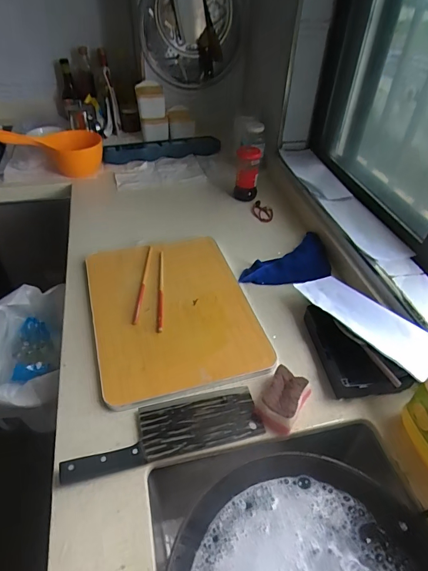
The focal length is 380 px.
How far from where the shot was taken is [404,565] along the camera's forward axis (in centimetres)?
49.3

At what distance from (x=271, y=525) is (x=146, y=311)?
16.04 inches

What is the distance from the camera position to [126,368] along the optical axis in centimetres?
64.0

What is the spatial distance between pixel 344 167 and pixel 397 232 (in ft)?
0.920

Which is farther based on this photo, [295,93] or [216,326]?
[295,93]

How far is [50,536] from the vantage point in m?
0.476

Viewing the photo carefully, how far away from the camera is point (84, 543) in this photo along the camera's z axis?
47.1 centimetres

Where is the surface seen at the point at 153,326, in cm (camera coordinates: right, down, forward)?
(-11.4, 7.6, 71.6)

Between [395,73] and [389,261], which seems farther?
[395,73]

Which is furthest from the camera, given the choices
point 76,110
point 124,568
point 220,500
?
point 76,110

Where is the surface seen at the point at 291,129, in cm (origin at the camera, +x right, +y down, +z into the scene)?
(23.8, -48.1, 117.9)

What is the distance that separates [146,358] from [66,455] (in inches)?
7.46

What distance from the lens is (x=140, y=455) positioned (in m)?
0.534

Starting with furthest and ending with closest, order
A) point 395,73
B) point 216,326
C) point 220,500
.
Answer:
1. point 395,73
2. point 216,326
3. point 220,500

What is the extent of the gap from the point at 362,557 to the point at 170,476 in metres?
0.324

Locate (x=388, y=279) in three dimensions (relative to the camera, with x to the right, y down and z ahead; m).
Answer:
(0.346, -0.012, 0.760)

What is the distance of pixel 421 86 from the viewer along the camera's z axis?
0.944 meters

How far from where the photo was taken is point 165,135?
1.473m

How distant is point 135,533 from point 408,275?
65.9 cm

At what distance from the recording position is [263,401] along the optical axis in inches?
22.88

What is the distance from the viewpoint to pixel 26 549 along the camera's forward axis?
160.9cm

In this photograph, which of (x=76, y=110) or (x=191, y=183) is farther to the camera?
(x=76, y=110)

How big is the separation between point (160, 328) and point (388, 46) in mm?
861
